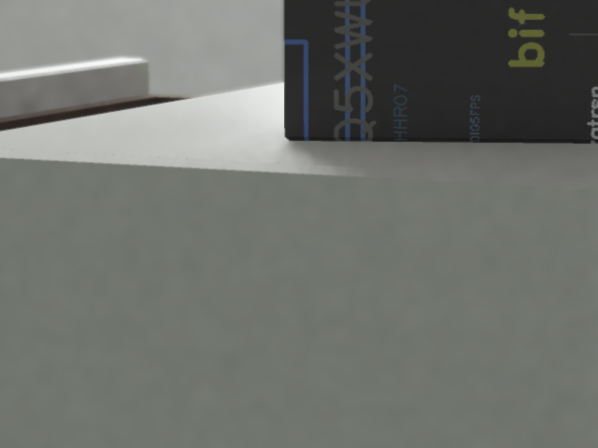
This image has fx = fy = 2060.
Work out how far the spot at pixel (281, 70) is from the camera's viewpoint. [meters]
Measured from the camera, the spot at pixel (281, 70) is 3.191 m away.
Estimate depth: the spot at pixel (380, 192). [meters]
The depth at the spot at pixel (380, 192) is 0.298 m.
How far away from the viewer does the spot at pixel (230, 51) sit? [meters]
The camera is separated from the spot at pixel (230, 51) by 3.203 m.
How much more distant from the viewpoint is the spot at pixel (2, 59) than the spot at pixel (563, 419)? [meters]
Along the optical axis, the spot at pixel (2, 59) is offset behind the spot at pixel (563, 419) by 2.989 m.
